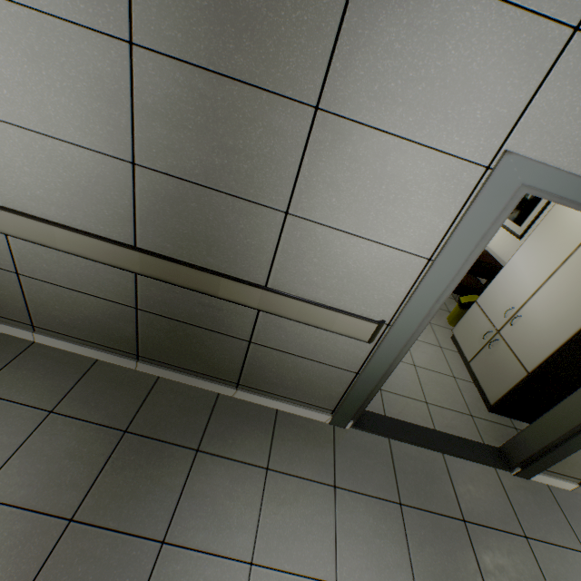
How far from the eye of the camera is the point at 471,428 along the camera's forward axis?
2.86 m

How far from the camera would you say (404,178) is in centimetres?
137

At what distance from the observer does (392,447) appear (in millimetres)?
2445

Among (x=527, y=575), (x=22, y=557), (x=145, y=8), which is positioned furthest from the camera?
(x=527, y=575)

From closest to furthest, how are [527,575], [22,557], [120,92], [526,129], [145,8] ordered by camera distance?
[145,8] → [526,129] → [120,92] → [22,557] → [527,575]

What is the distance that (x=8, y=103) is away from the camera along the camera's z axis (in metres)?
1.39

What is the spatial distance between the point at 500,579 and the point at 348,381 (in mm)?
1550

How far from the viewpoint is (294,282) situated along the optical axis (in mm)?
1758

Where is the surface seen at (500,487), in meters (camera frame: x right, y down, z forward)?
(1.75, 1.65, 2.42)

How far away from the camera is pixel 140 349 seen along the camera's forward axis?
225 centimetres

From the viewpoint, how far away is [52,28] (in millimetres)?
1212

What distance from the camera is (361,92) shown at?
121 cm

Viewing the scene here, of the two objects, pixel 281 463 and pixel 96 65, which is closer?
pixel 96 65

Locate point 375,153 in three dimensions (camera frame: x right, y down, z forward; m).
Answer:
(0.39, -0.63, 1.33)

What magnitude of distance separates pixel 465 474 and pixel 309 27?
3.19 metres

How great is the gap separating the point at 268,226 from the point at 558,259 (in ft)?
9.66

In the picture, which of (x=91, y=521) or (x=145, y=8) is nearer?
(x=145, y=8)

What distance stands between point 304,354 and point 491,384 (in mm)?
2353

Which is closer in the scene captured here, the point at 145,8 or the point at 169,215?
the point at 145,8

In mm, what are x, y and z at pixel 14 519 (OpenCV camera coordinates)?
(-1420, 1181, 1497)

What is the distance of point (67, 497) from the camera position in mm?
1620

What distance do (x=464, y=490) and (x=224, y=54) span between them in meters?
3.25

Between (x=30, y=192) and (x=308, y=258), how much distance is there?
5.25 ft
